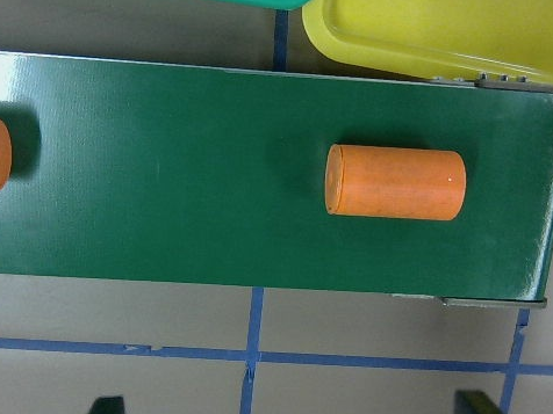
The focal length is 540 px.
closer to camera (the spot at <182, 183> vs the spot at <163, 292>) = spot at <182, 183>
closer to camera (the spot at <1, 37> vs the spot at <253, 390>) = spot at <1, 37>
the spot at <120, 259> camera range (inches) = 14.6
true distance the spot at <1, 37> to the spot at <253, 390> (inches) = 14.0
distance between the spot at <459, 164> and the spot at <194, 154> (inches) = 6.8
the spot at <194, 154> range from camera (inches) = 14.2
the spot at <459, 164> depth (inches) = 13.8
